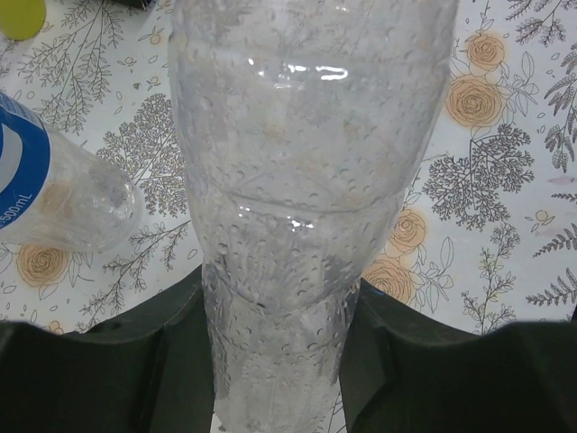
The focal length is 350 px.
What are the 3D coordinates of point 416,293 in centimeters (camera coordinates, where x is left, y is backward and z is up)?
(-8.8, -22.8, -4.8)

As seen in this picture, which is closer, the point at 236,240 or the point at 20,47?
the point at 236,240

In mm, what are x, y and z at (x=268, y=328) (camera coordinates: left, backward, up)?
(3, -87, -27)

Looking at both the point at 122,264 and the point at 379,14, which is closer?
the point at 379,14

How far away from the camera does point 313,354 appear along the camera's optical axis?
9.5 cm

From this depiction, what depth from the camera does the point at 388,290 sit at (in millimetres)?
230

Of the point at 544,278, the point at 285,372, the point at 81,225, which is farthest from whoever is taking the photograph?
the point at 544,278

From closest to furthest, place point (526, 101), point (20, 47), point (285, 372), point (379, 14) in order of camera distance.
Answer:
point (379, 14)
point (285, 372)
point (526, 101)
point (20, 47)

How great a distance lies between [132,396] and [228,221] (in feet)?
0.117

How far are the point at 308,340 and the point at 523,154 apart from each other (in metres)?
0.230

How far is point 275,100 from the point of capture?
0.061m

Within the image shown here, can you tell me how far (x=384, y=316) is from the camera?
0.271 ft

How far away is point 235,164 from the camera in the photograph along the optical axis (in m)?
0.067

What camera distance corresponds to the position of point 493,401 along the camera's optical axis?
0.127 ft

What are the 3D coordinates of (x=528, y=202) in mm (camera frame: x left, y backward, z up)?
(-165, -234, 12)

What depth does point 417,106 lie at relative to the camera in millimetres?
71

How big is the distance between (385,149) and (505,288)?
0.675ft

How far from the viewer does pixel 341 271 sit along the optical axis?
8.2 cm

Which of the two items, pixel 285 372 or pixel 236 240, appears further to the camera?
pixel 285 372

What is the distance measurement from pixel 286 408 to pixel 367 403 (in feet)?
0.111

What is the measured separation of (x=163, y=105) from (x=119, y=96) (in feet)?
0.121

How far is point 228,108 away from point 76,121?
10.20 inches

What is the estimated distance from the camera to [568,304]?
0.221 m
